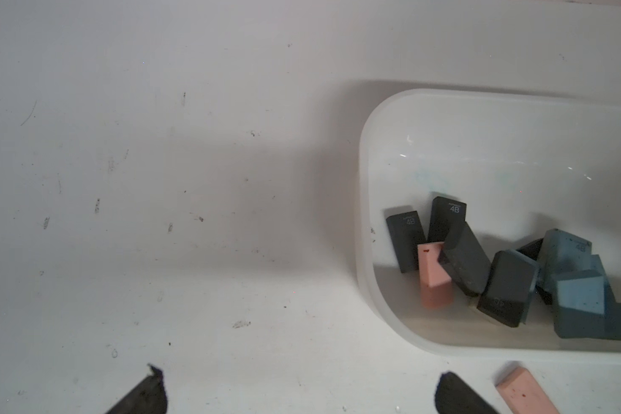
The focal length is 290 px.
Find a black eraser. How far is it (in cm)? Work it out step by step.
Pixel: (404, 224)
Endpoints: (393, 245), (425, 237)
Apparent size = √((425 − 393)² + (245 − 237)²) = 33 px
Real size ≈ 2.7 cm
Depth = focal length × real size / apparent size = 290 × 2.7 / 33 = 23.7 cm
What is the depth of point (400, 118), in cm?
21.3
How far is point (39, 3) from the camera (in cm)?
28.9
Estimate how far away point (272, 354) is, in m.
0.211
